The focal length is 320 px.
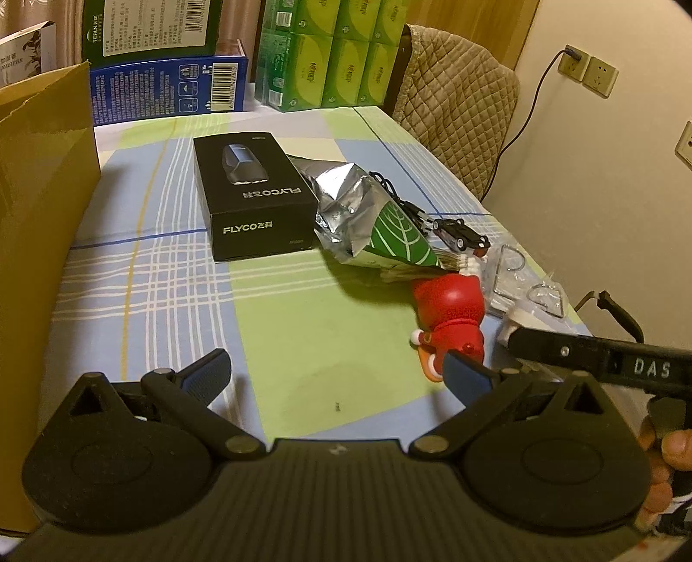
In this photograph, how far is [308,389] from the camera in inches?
6.84

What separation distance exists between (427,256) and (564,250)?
71.1cm

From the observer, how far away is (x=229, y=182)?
221 millimetres

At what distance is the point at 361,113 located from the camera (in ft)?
1.69

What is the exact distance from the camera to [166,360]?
165 mm

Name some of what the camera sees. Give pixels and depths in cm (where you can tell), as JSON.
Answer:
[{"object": "brown cardboard box", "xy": [43, 195]}, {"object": "checked tablecloth", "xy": [173, 303], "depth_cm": 19.3}, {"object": "quilt-covered chair", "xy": [458, 107], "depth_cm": 67.8}]

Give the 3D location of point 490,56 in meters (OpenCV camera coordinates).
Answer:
(0.387, -0.550, 0.610)

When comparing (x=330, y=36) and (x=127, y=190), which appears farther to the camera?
(x=330, y=36)

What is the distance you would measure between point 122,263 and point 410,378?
220mm

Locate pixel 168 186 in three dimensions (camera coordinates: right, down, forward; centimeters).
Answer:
(-16.5, -8.5, 27.4)

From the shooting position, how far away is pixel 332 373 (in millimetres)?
185

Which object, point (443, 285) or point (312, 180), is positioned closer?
point (443, 285)

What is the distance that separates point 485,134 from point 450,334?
2.565 feet

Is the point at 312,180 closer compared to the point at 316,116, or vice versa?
the point at 312,180

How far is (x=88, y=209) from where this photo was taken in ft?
0.76

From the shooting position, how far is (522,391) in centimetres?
7.4

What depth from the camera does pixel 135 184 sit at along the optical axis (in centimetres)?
26.7

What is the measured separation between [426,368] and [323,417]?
0.07m
